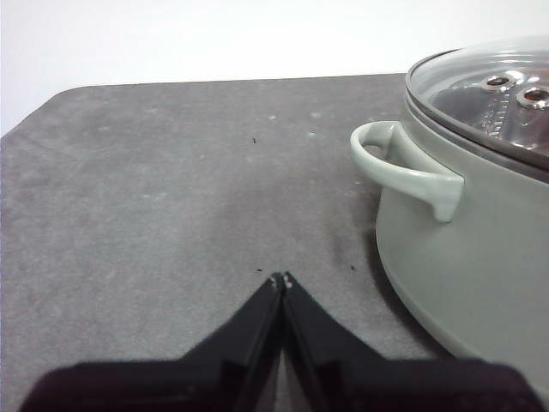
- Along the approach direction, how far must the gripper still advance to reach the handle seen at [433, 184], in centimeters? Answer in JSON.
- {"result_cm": 5.5}
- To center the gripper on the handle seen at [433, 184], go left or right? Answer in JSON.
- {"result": "right"}
